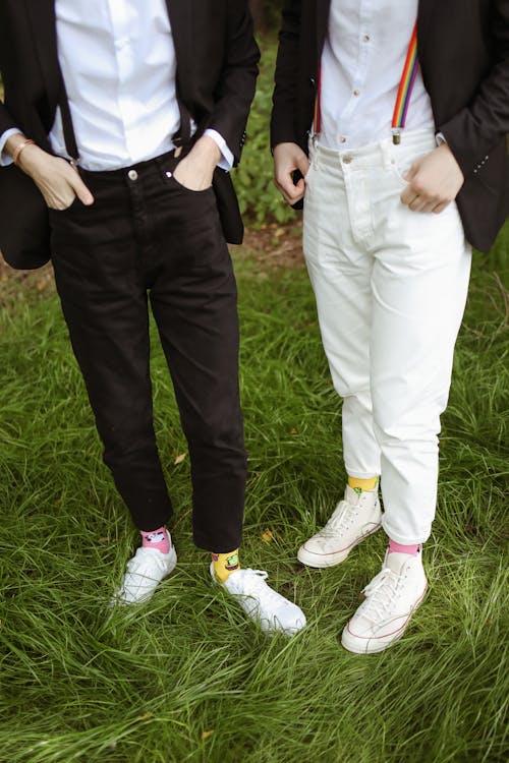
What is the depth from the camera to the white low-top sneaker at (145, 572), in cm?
243.6
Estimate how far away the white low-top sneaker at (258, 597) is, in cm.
231.2
